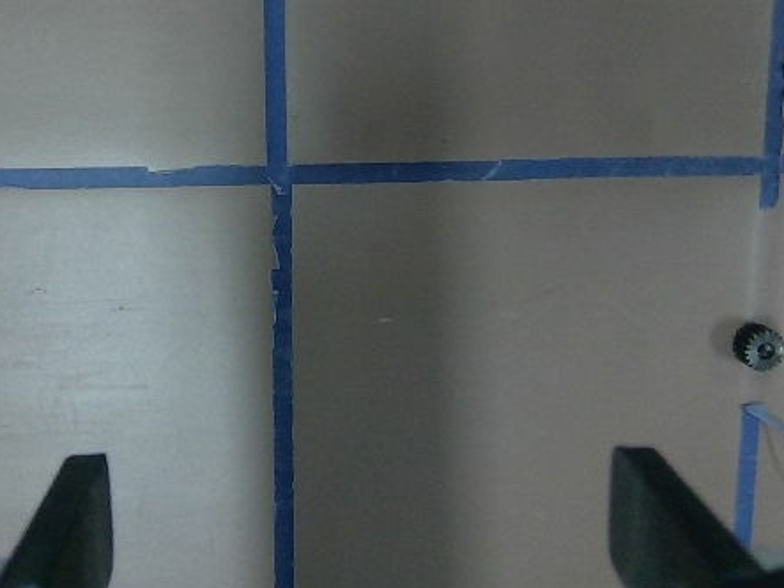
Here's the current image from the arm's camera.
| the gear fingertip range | 34 centimeters. |
